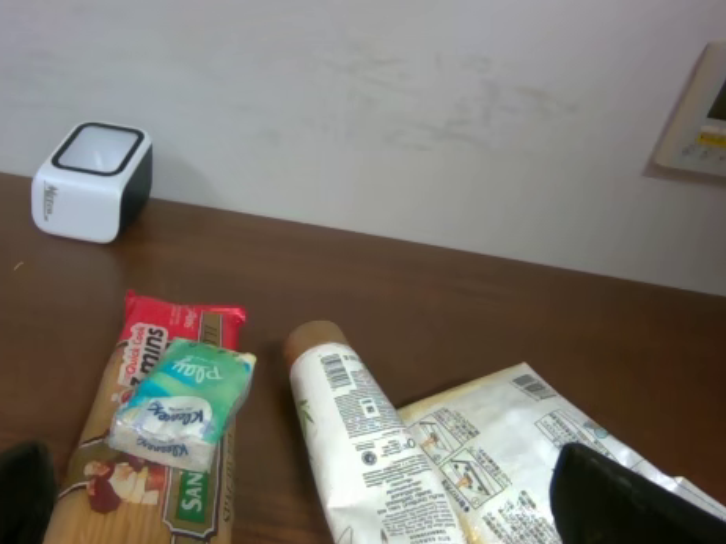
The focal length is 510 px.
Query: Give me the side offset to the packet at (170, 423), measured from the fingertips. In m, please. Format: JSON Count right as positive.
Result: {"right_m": -0.062}
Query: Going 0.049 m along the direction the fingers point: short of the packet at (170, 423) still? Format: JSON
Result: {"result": true}
